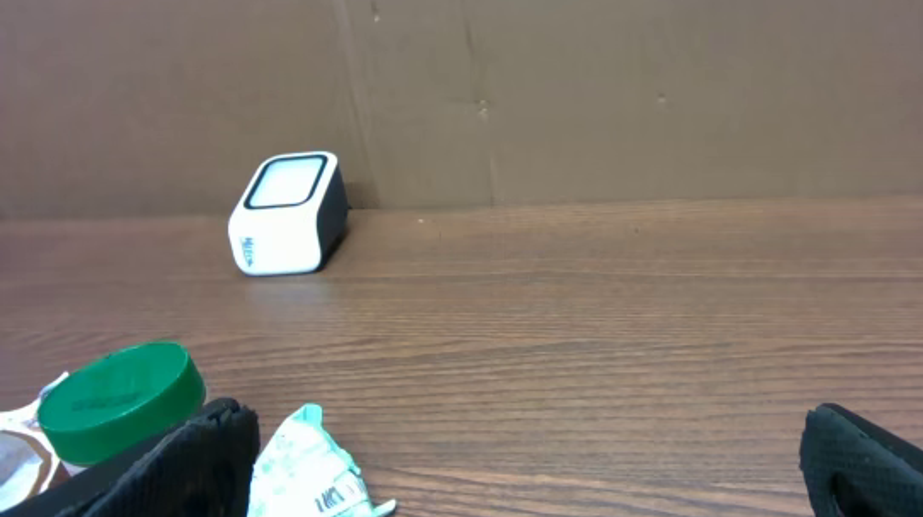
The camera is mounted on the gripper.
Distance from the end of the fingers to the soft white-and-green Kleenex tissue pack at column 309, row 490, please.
Around 23.7 cm.

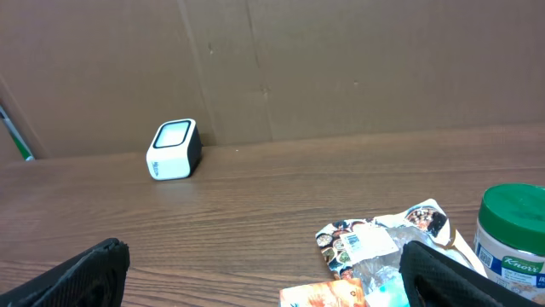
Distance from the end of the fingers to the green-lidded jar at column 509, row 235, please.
Around 23.2 cm.

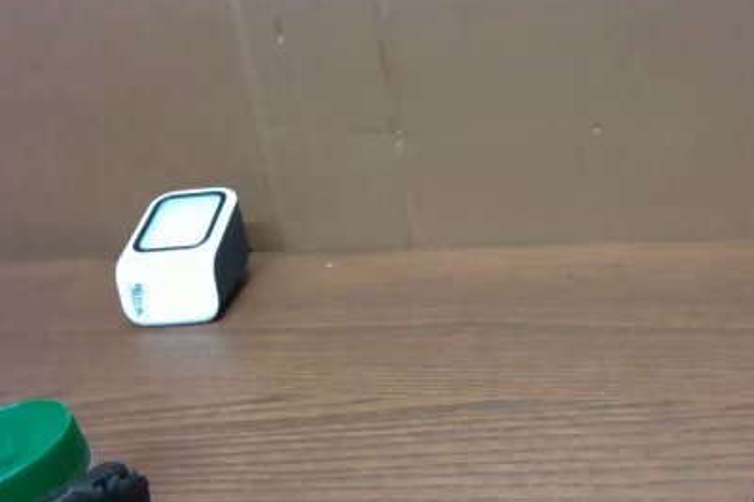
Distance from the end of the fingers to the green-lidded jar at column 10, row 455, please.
Around 27.5 cm.

